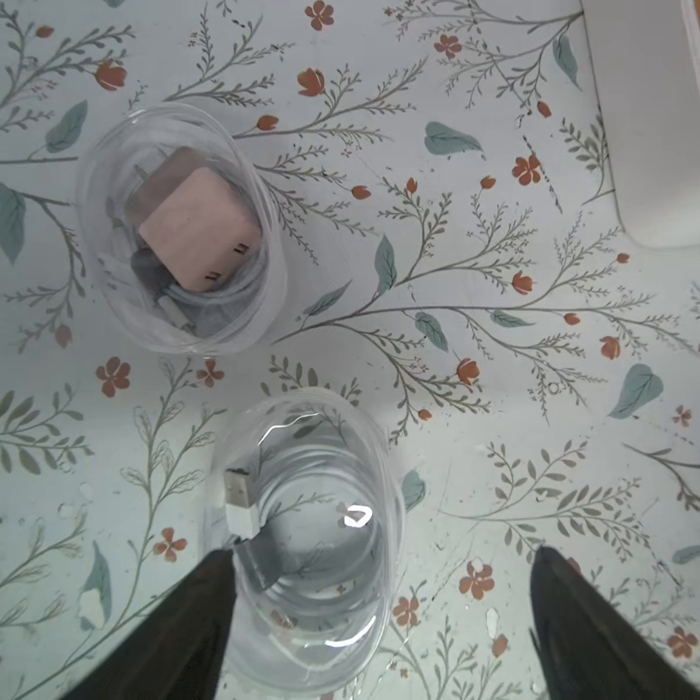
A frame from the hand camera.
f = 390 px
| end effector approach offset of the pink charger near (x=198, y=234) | 10 centimetres |
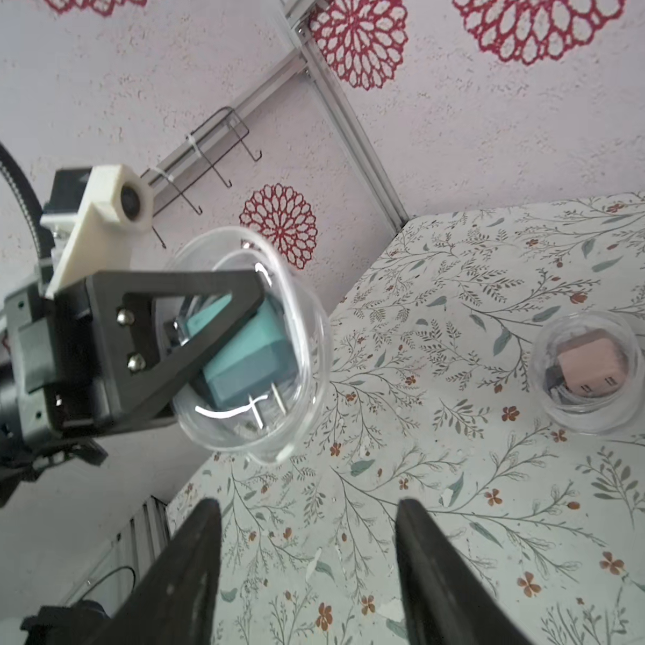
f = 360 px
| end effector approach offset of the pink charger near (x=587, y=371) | 20 centimetres |
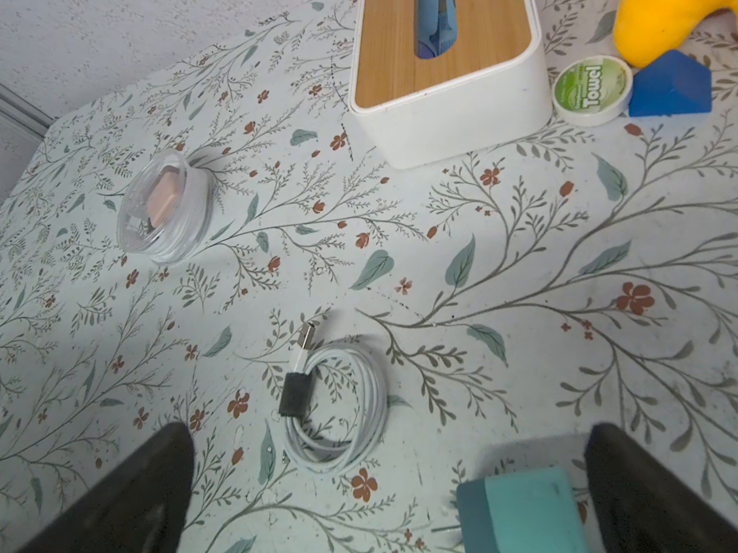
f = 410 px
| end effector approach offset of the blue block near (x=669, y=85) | 18 centimetres |
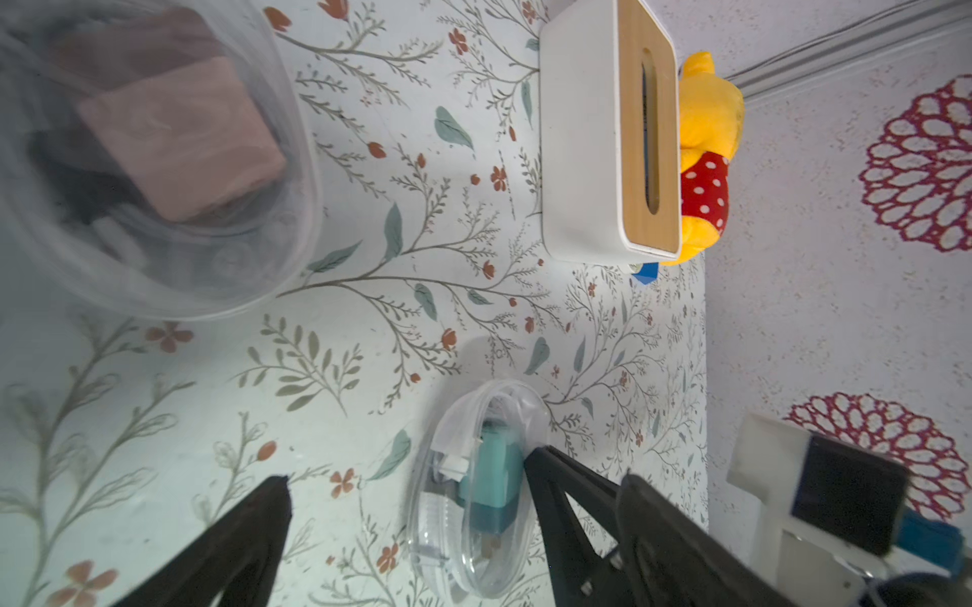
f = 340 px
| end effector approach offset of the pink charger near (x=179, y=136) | 4 centimetres |
